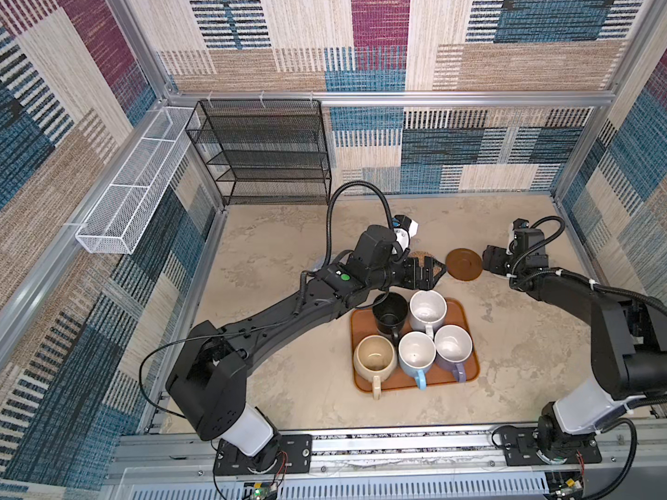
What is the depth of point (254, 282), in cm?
102.4
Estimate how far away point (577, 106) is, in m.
1.009
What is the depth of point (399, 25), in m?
0.830
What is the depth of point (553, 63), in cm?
91.0
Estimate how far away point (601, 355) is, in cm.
49.7
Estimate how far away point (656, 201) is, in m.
0.834
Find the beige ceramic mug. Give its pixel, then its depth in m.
(375, 356), 0.866 m
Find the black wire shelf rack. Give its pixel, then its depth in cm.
(257, 152), 111.5 cm
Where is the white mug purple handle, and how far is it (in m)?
(453, 344), 0.866 m
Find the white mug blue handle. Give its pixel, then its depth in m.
(417, 349), 0.833 m
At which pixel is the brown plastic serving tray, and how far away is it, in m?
(397, 346), 0.788 m
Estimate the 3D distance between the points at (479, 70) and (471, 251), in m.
0.506
